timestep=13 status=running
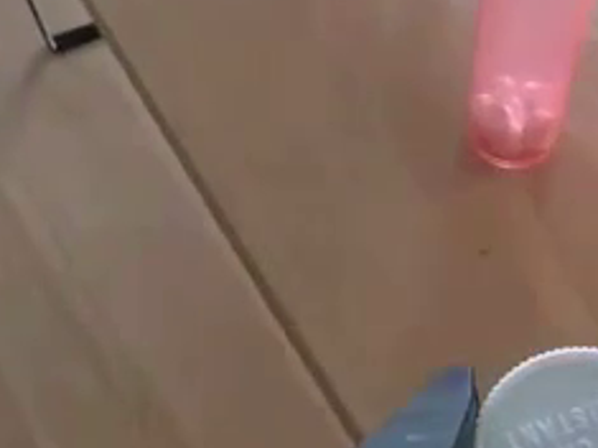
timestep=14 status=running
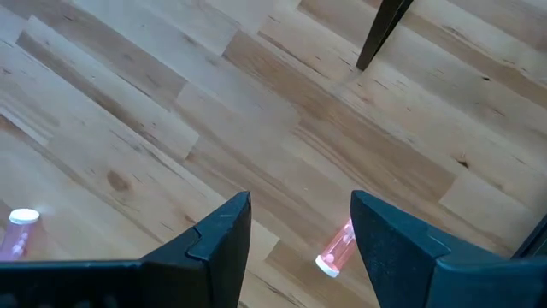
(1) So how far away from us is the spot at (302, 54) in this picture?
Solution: Approximately 307 millimetres.
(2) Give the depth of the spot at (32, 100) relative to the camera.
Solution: Approximately 353 millimetres.
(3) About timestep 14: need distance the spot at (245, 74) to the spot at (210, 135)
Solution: Approximately 81 millimetres.
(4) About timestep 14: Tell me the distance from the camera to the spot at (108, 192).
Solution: Approximately 340 millimetres.
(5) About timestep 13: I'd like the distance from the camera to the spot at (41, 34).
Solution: Approximately 447 millimetres.
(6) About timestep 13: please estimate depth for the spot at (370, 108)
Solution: Approximately 203 millimetres.
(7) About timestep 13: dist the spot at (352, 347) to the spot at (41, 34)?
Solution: Approximately 331 millimetres.
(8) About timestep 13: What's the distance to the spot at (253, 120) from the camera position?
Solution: Approximately 204 millimetres.
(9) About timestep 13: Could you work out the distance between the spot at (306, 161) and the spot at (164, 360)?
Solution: Approximately 162 millimetres.
